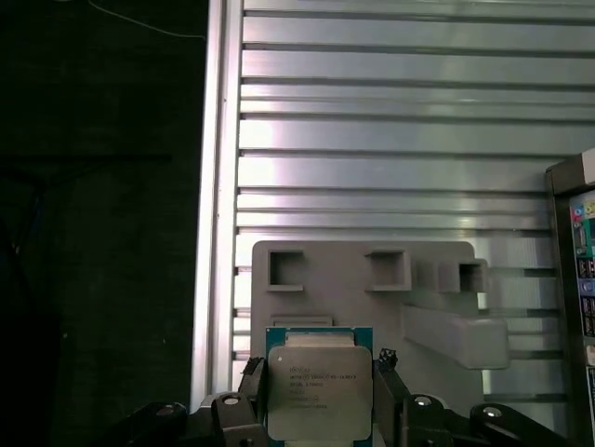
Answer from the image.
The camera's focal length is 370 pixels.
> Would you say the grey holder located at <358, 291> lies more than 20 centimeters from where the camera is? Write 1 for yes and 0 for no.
1
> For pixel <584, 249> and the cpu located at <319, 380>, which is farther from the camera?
Pixel <584, 249>.
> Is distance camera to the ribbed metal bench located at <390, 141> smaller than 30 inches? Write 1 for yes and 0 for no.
1
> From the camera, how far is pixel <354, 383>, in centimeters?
About 15.0 centimeters.
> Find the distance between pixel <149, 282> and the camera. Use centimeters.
About 117.3 centimeters.
